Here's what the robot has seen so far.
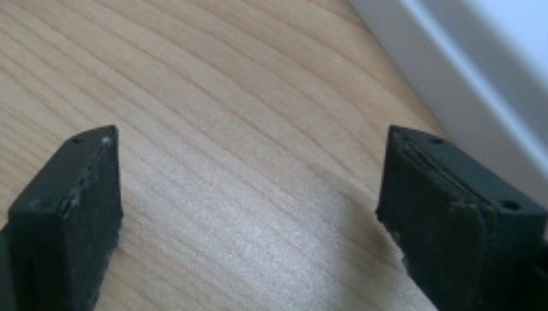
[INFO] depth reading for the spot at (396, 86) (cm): 13.7
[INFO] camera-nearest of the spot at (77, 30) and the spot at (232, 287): spot at (232, 287)
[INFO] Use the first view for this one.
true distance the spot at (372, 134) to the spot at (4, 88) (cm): 10.3
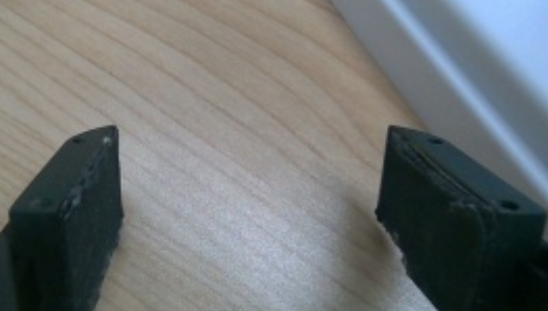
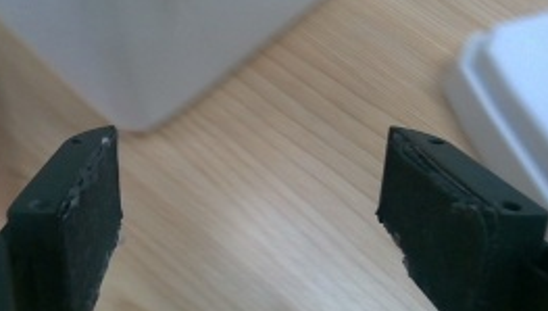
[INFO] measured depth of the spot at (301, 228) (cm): 17.5
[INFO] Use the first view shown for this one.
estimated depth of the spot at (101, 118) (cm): 11.8
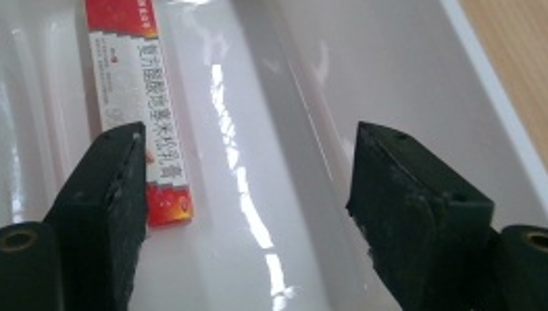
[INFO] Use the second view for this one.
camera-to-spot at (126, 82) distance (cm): 12.2
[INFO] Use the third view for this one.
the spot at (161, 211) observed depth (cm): 17.3
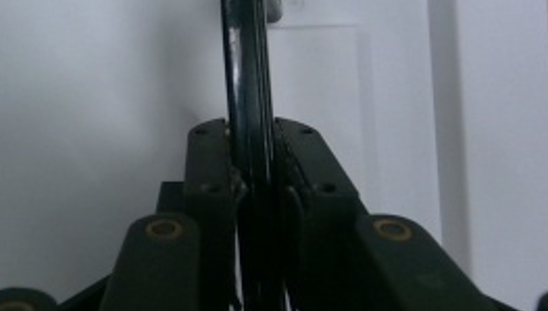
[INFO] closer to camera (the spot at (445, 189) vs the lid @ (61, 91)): lid @ (61, 91)
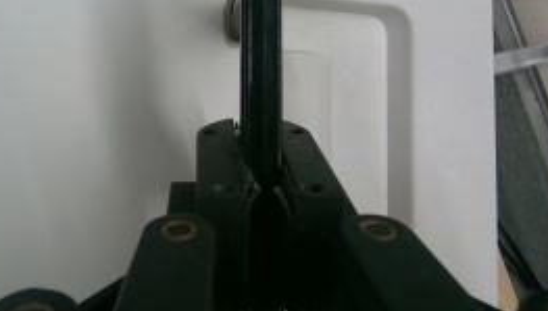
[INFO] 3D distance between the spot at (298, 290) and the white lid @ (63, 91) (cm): 9.2
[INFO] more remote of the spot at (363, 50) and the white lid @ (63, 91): spot at (363, 50)
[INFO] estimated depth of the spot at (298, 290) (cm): 8.4
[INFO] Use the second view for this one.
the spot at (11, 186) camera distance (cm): 10.4
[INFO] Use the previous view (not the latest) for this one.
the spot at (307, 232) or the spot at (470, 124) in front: spot at (307, 232)
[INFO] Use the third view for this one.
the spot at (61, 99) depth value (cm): 19.5
